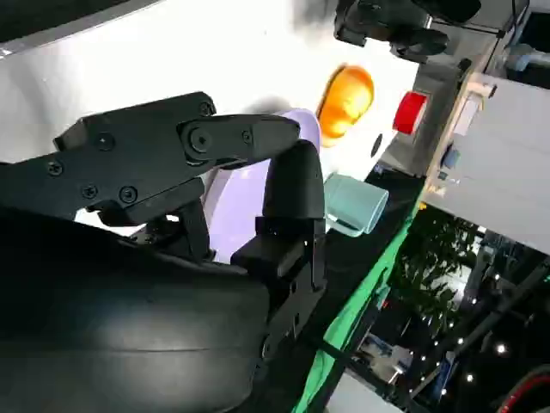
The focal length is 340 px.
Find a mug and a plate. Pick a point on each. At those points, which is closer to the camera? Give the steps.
Mug: pixel (357, 201), depth ≈ 53.6 cm
Plate: pixel (244, 184), depth ≈ 34.5 cm
Comparison: 34.5 < 53.6
Answer: plate
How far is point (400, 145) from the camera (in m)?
2.102
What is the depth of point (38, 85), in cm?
15.7
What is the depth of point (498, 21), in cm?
178.5
